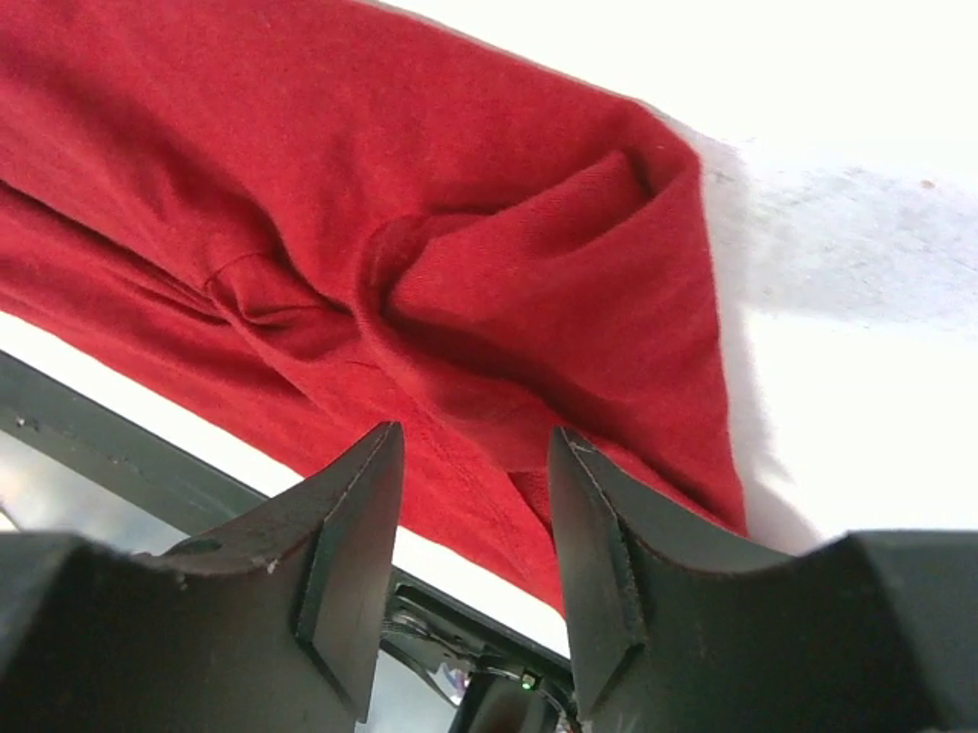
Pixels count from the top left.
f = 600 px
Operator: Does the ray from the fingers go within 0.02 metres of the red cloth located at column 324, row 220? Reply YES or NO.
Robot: NO
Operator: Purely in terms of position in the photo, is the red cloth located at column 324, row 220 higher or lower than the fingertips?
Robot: higher
